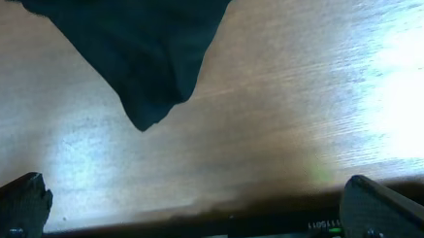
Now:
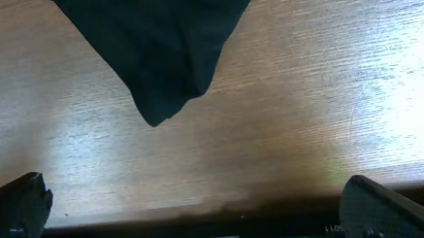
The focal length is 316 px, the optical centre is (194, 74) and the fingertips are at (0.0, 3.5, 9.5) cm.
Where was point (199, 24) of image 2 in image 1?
[178, 36]
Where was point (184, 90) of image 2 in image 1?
[169, 96]
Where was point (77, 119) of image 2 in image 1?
[72, 126]
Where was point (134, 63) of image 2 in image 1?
[122, 73]
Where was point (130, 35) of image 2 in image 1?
[118, 47]
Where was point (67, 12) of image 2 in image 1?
[60, 26]
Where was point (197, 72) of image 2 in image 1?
[180, 80]
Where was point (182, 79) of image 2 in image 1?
[167, 86]
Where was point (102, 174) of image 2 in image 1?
[97, 178]
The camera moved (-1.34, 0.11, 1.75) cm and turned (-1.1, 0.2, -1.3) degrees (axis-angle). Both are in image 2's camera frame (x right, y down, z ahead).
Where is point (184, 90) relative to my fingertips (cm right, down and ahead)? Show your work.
Same point in image 1: (169, 96)
Lens distortion: small
Without the rotation = (169, 96) rotated by (1.1, -0.2, 1.3) degrees = (167, 89)
Parallax in x = 167 - 184 = -17 px
Pixels from centre = 167 - 194 = -27 px
Depth = (focal length * move right - pixels from centre * move ahead) / parallax = (316 * (-1.34) - (-27) * 1.75) / (-17) = (-423.44 - (-47.25)) / (-17) = -376.19 / (-17) = 22.1 cm
Right of the camera = (x - centre x) * depth / focal length = (184 - 194) * 22.1 / 316 = -0.7 cm
Down from the camera = (y - centre y) * depth / focal length = (90 - 74) * 22.1 / 316 = 1.1 cm
Offset = (right, down, depth) - fingertips = (-0.7, 1.1, 22.1) - (0.0, 3.5, 9.5) = (-0.7, -2.4, 12.6) cm
Between the fingers? no
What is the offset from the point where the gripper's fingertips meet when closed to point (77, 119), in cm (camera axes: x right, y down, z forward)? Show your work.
Same point in image 1: (72, 126)
Lens distortion: small
Without the rotation = (72, 126) rotated by (1.1, -0.2, 1.3) degrees = (70, 117)
Parallax in x = 70 - 77 = -7 px, too small to triangulate
Estimated depth ≈ 28.7 cm
Right of the camera = (x - centre x) * depth / focal length = (77 - 194) * 28.7 / 316 = -10.6 cm
Down from the camera = (y - centre y) * depth / focal length = (119 - 74) * 28.7 / 316 = 4.1 cm
Offset = (right, down, depth) - fingertips = (-10.6, 4.1, 28.7) - (0.0, 3.5, 9.5) = (-10.6, 0.6, 19.2) cm
Between the fingers? no
